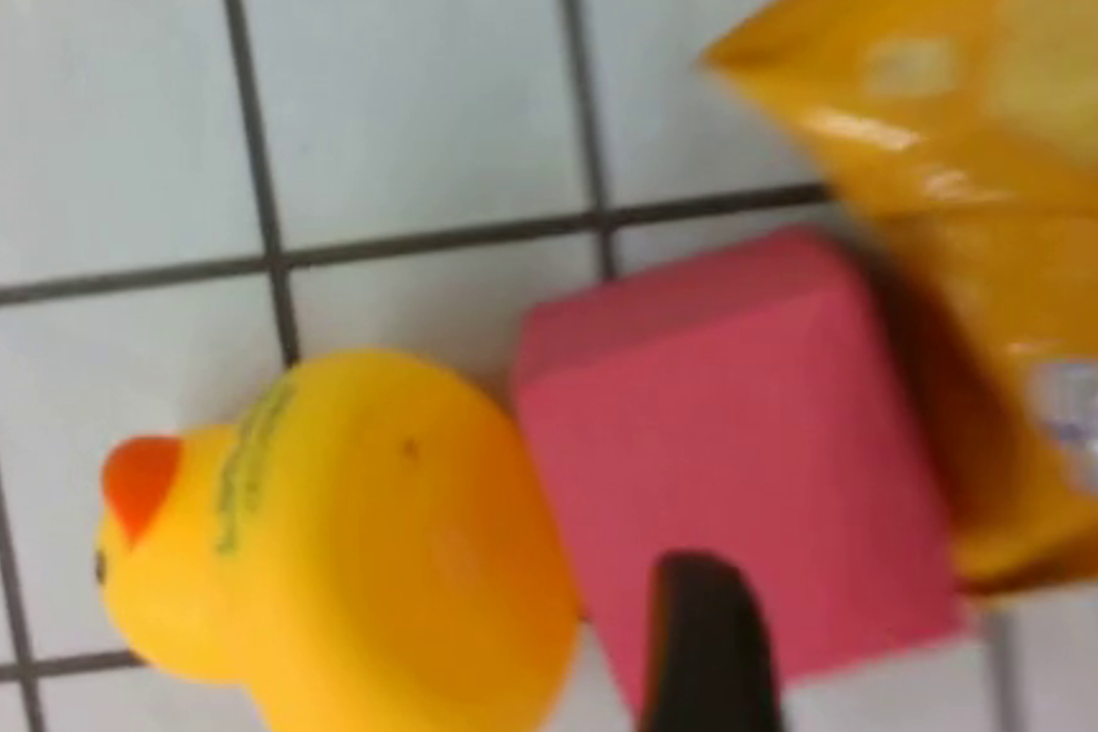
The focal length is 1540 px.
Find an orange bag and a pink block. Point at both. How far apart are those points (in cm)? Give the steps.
Orange bag: pixel (1066, 118), depth ≈ 15.6 cm
Pink block: pixel (733, 448), depth ≈ 15.5 cm
Difference in the image plane ≈ 4.7 cm
Depth difference = 15.6 - 15.5 = 0.1 cm
Distance = sqrt(difference in the image plane^2 + depth difference^2) = sqrt(4.7^2 + 0.1^2) = 4.7 cm
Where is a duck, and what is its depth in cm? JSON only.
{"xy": [354, 568], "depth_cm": 15.2}
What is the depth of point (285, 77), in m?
0.18
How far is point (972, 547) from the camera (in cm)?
17.3
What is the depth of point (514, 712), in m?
0.15
